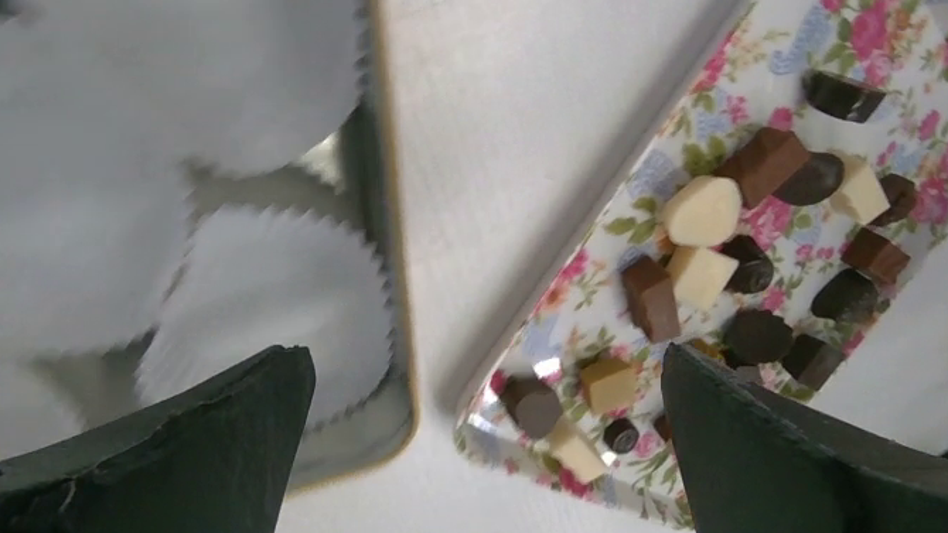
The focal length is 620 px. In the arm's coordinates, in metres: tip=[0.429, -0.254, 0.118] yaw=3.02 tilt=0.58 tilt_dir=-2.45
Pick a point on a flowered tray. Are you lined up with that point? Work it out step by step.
Flowered tray: at (860, 10)
Spot straight below the gripper: (388, 231)
Gap right in the image ≈ 0.217 m
Gap up in the image ≈ 0.067 m
Image right, in the arm's axes = (cos(yaw), sin(yaw)) = (cos(3.02), sin(3.02)) = (-0.993, 0.121)
Image up, in the arm's axes = (-sin(yaw), cos(yaw)) = (-0.121, -0.993)
Move = gap right × image right + gap up × image up = 0.217 × (-0.993, 0.121) + 0.067 × (-0.121, -0.993) = (-0.224, -0.040) m
Goal = tip + move = (0.429, -0.254) + (-0.224, -0.040) = (0.205, -0.294) m
Length of the move = √((-0.224)² + (-0.040)²) = 0.228 m
Lined up (within 0.02 m)? 0.228 ≥ 0.02, so no
